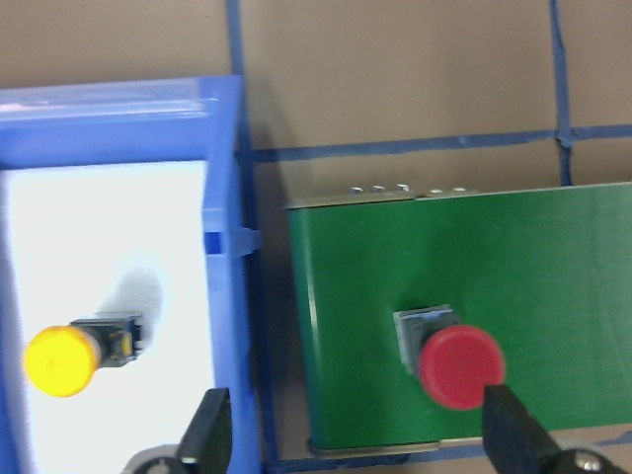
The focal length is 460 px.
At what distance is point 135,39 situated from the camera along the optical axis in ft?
1.130

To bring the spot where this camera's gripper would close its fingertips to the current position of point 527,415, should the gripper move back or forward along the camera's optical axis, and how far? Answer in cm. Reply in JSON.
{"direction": "back", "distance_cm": 3.4}

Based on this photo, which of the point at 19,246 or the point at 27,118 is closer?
the point at 27,118

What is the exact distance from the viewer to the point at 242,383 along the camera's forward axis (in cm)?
23.6

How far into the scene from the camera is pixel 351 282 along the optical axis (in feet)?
0.916

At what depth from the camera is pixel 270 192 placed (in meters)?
0.347

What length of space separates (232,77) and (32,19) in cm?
17.7

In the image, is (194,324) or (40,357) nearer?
(40,357)

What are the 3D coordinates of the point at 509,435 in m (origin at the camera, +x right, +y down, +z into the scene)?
(0.053, 0.055, 0.127)

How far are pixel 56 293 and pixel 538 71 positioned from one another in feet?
1.273

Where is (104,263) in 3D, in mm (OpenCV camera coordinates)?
(-148, 17, 317)

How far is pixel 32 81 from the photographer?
1.125ft

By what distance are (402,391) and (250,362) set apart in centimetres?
12.1

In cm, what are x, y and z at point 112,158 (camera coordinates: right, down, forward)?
(-14.1, -5.5, 31.3)

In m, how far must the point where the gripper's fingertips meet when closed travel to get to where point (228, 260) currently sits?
0.088

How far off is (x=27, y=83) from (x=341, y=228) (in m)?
0.266

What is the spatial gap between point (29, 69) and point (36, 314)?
18.3 cm

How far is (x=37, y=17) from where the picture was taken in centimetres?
34.3

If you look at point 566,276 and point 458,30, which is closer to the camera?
point 566,276

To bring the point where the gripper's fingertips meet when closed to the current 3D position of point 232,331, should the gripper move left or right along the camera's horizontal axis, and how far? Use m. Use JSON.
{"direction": "left", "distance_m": 0.052}

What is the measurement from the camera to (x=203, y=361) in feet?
1.044

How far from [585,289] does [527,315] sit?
3.9 cm

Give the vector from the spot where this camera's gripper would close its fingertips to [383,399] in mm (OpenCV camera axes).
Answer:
(27, 41, 120)

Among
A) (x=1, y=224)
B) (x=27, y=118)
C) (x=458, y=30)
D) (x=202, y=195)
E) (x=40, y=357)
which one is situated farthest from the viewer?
(x=458, y=30)

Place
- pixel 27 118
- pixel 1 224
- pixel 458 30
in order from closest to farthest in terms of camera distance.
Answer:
pixel 27 118 → pixel 1 224 → pixel 458 30

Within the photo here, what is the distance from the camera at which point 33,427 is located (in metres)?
0.317

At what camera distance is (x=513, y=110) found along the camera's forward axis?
35.0 cm
